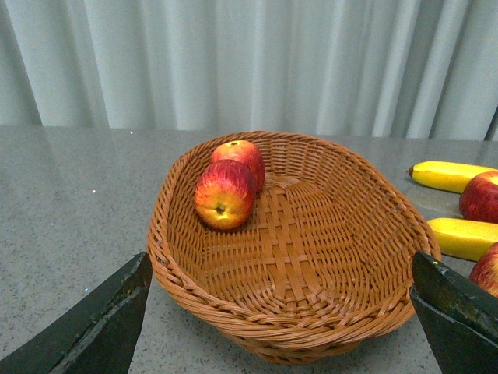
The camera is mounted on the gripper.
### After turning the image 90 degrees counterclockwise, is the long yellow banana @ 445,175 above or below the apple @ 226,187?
above

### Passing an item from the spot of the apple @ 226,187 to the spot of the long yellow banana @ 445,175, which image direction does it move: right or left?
right

